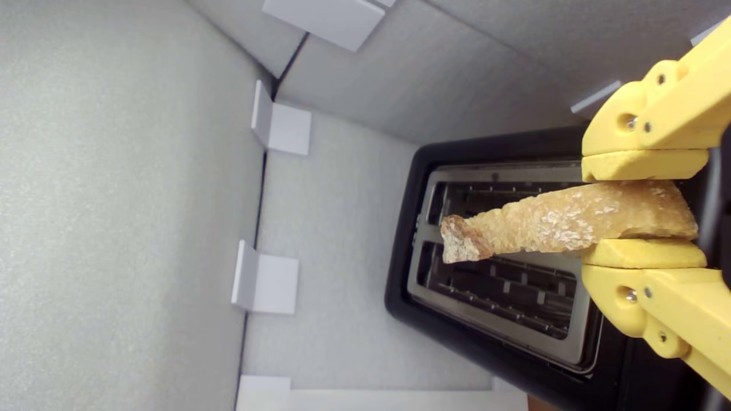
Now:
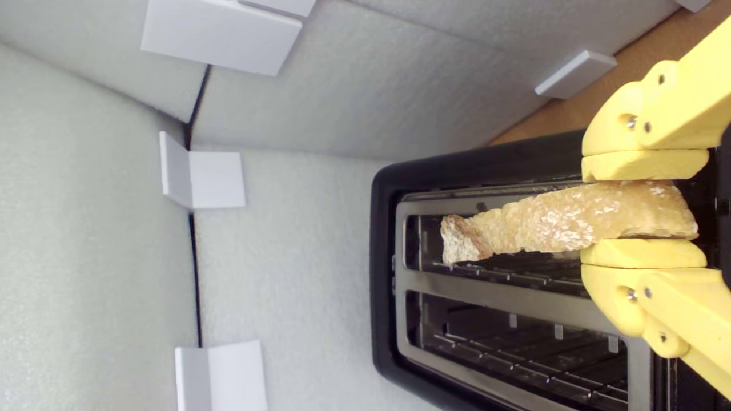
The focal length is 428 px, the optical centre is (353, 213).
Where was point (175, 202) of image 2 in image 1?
[257, 137]
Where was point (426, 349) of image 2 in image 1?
[430, 288]
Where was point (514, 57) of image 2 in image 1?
[554, 74]
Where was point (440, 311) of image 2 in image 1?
[447, 267]
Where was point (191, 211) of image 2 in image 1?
[265, 149]
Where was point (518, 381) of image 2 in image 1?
[496, 313]
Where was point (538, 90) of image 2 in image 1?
[573, 109]
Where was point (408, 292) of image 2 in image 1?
[425, 243]
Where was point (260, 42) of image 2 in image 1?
[350, 23]
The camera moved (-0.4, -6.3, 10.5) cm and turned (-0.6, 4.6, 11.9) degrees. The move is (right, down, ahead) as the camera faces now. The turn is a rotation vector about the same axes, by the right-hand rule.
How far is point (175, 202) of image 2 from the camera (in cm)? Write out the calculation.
Match in image 1: (257, 137)
Lens distortion: small
Corrected for the turn = (257, 137) rotated by (0.6, -4.6, -11.9) degrees = (206, 156)
Disparity in y = 156 - 202 = -46 px
Pixels from centre = 156 - 213 = -57 px
Depth = (focal length * move down - pixels from centre * move ahead) / disparity = (428 * (-6.3) - (-57) * 10.5) / (-46) = (-2696.4 - (-598.5)) / (-46) = -2097.9 / (-46) = 45.6 cm
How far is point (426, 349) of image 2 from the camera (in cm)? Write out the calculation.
Match in image 1: (430, 288)
Lens distortion: small
Corrected for the turn = (430, 288) rotated by (0.6, -4.6, -11.9) degrees = (408, 269)
Disparity in y = 269 - 349 = -80 px
Pixels from centre = 269 - 213 = 56 px
Depth = (focal length * move down - pixels from centre * move ahead) / disparity = (428 * (-6.3) - 56 * 10.5) / (-80) = (-2696.4 - 588) / (-80) = -3284.4 / (-80) = 41.1 cm
